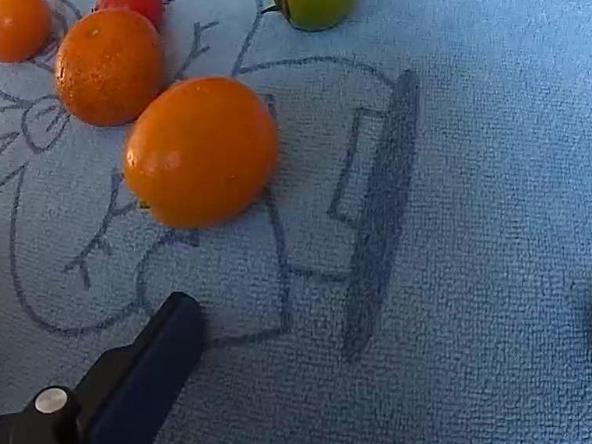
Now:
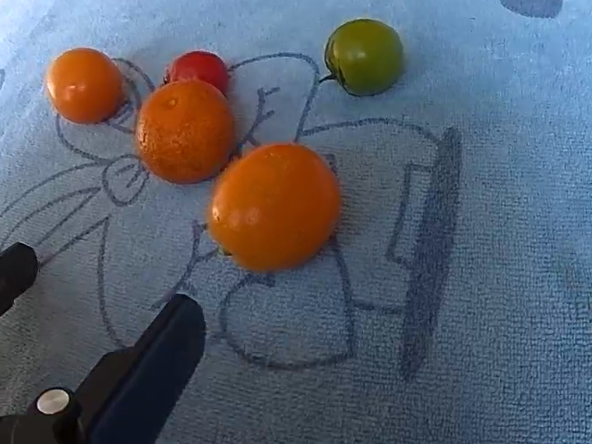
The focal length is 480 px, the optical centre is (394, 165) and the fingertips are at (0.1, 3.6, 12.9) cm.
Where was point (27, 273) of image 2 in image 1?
out of view
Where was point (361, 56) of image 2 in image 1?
out of view
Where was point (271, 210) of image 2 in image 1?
[195, 153]
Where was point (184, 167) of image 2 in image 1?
[103, 105]
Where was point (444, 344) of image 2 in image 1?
[395, 320]
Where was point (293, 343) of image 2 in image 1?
[219, 314]
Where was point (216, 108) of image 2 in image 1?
[145, 40]
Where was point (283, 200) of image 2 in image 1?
[209, 143]
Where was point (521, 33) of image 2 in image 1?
out of view
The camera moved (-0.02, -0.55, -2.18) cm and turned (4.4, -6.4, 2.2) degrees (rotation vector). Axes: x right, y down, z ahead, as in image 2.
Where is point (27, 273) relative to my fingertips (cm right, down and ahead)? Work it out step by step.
In image 1: out of view, so can't triangulate
Estimated depth: about 14.4 cm
Right of the camera: about -14.4 cm
Down from the camera: about 4.3 cm
From the fingertips = (right, down, depth) - fingertips = (-14.4, 4.3, 14.4) - (0.1, 3.6, 12.9) = (-14.5, 0.7, 1.5) cm
Between the fingers? no
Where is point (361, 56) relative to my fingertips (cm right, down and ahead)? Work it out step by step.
In image 1: out of view, so can't triangulate
Estimated depth: about 17.3 cm
Right of the camera = (x - centre x) * depth / focal length = (361 - 394) * 17.3 / 480 = -1.2 cm
Down from the camera = (y - centre y) * depth / focal length = (56 - 165) * 17.3 / 480 = -3.9 cm
From the fingertips = (right, down, depth) - fingertips = (-1.2, -3.9, 17.3) - (0.1, 3.6, 12.9) = (-1.3, -7.5, 4.4) cm
Between the fingers? no
